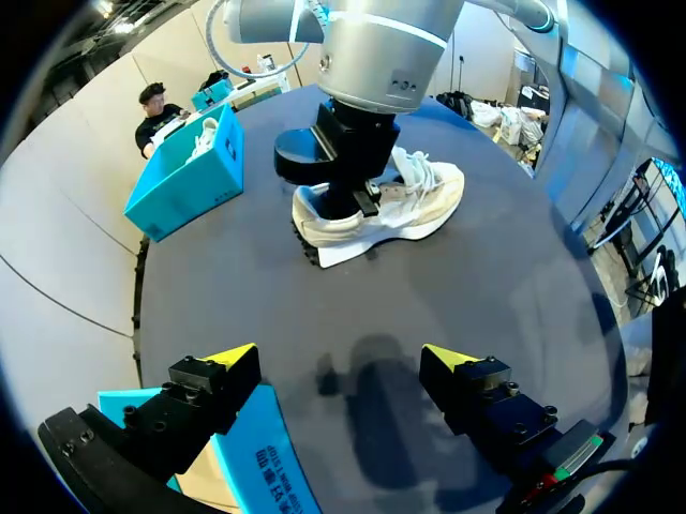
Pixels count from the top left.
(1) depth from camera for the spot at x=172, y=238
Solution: The spot at x=172, y=238 sits about 45.9 cm away.
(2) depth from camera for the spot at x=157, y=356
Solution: The spot at x=157, y=356 sits about 31.7 cm away.
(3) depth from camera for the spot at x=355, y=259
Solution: The spot at x=355, y=259 sits about 34.3 cm away.
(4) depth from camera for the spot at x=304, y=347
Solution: The spot at x=304, y=347 sits about 29.4 cm away.
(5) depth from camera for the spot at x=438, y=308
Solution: The spot at x=438, y=308 sits about 28.6 cm away.
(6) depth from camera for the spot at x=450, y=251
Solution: The spot at x=450, y=251 sits about 32.2 cm away.
